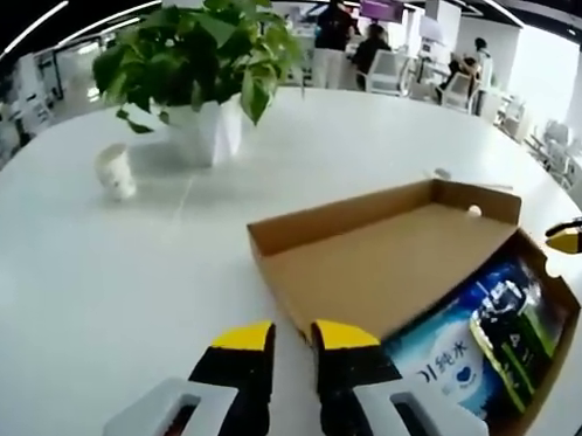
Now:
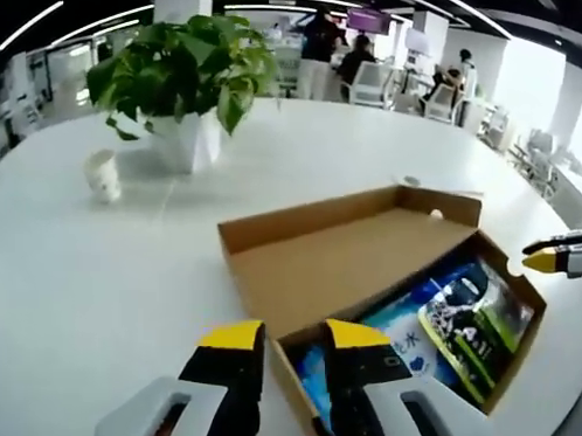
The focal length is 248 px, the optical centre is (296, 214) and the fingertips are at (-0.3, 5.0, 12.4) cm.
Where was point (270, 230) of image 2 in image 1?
[303, 230]
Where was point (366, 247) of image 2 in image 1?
[409, 247]
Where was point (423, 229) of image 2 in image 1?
[462, 227]
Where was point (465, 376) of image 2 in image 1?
[510, 385]
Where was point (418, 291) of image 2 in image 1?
[466, 296]
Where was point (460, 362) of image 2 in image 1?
[506, 370]
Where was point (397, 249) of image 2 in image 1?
[442, 250]
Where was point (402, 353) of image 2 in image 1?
[450, 364]
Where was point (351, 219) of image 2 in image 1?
[387, 215]
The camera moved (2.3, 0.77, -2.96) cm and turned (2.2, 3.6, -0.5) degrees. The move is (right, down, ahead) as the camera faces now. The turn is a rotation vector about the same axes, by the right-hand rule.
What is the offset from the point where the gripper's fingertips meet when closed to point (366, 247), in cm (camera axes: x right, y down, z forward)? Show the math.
In image 1: (409, 247)
Lens distortion: too large to triangulate
Depth ≈ 27.0 cm
Right of the camera ≈ 7.9 cm
Down from the camera ≈ 3.7 cm
Offset = (right, down, depth) - fingertips = (7.9, 3.7, 27.0) - (-0.3, 5.0, 12.4) = (8.2, -1.3, 14.6) cm
Between the fingers? no
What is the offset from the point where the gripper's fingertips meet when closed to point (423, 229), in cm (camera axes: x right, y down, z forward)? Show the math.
In image 1: (462, 227)
Lens distortion: too large to triangulate
Depth ≈ 29.0 cm
Right of the camera ≈ 16.5 cm
Down from the camera ≈ 2.0 cm
Offset = (right, down, depth) - fingertips = (16.5, 2.0, 29.0) - (-0.3, 5.0, 12.4) = (16.8, -3.0, 16.6) cm
Between the fingers? no
